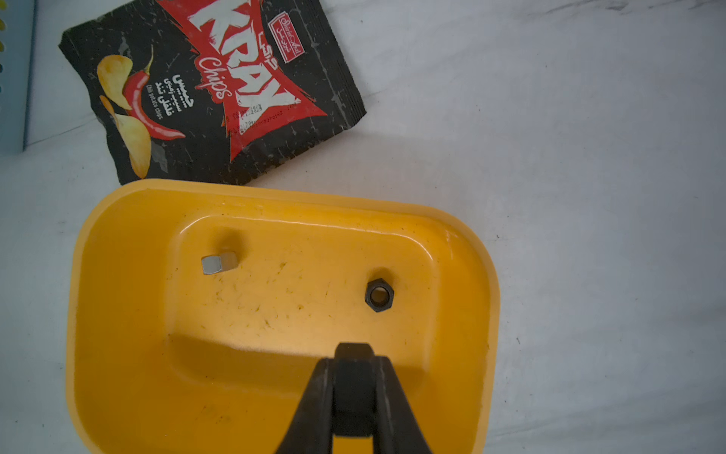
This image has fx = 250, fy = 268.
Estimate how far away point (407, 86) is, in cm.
20.3
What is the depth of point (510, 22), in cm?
20.0
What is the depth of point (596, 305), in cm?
20.2
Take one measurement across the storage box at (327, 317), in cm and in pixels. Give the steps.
True span ≈ 24.5 cm
Edge pixels: (69, 317), (498, 317)
Span in pixels = 498 − 69 = 429 px
